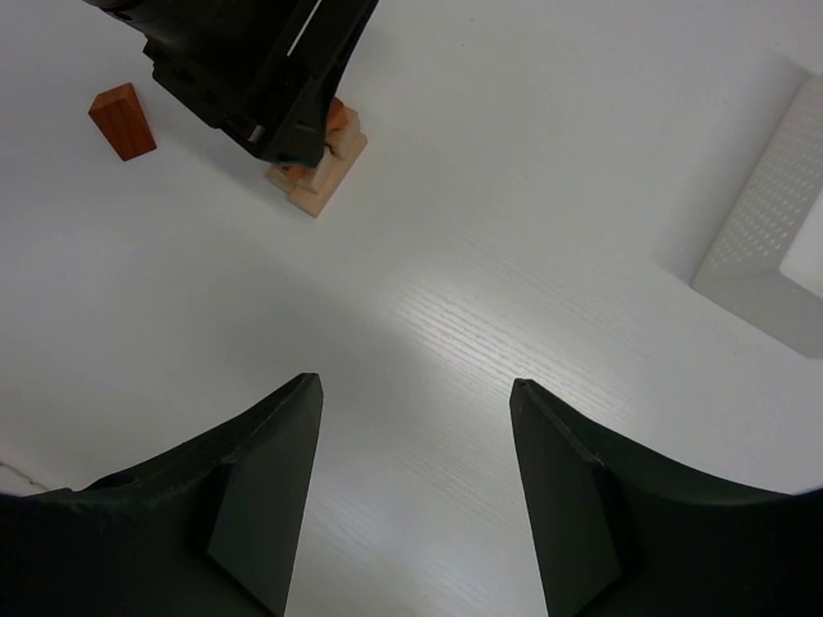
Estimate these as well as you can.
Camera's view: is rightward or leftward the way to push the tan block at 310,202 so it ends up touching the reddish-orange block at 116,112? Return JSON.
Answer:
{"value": "leftward"}
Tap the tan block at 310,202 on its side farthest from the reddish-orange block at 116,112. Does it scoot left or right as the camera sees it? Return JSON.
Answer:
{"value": "left"}
